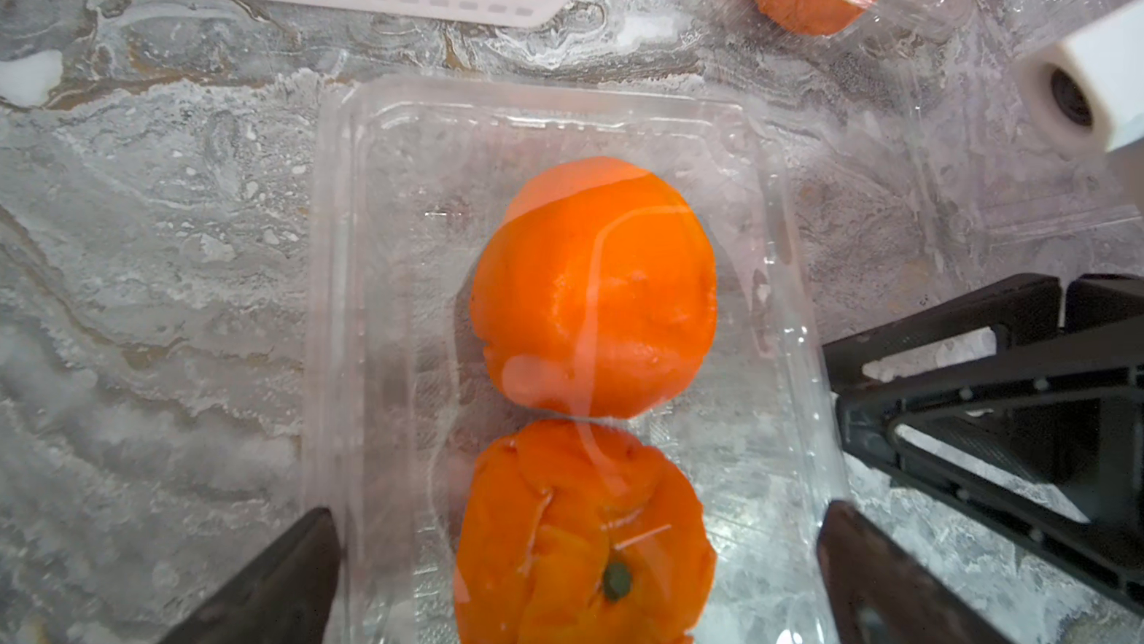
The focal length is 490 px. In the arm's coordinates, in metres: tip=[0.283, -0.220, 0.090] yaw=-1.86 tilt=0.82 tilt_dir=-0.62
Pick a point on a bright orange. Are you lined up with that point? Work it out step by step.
Bright orange: pixel (588, 559)
Going straight down, the gripper lands at: (555, 509)
Gap right in the picture ~ 0.007 m
Gap up in the picture ~ -0.009 m
Picture right, in the arm's axes = (cos(yaw), sin(yaw)) = (cos(-1.86), sin(-1.86)) = (-0.285, -0.958)
Picture up, in the arm's axes = (-sin(yaw), cos(yaw)) = (0.958, -0.285)
Move = gap right * picture right + gap up * picture up = 0.007 * (-0.285, -0.958) + (-0.009) * (0.958, -0.285) = (-0.011, -0.004) m
Goal = tip + move = (0.283, -0.220) + (-0.011, -0.004) = (0.272, -0.224) m
Length of the move = sqrt((-0.011)**2 + (-0.004)**2) = 0.012 m
Lined up (within 0.02 m)? 0.012 < 0.02, so yes
